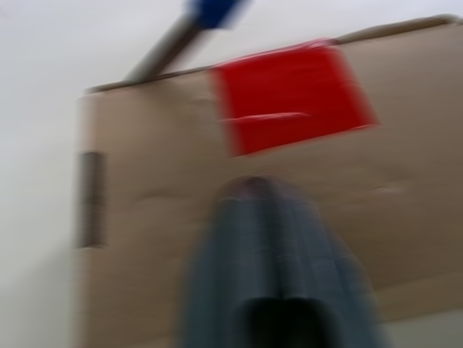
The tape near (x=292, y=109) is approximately 44 mm in width.
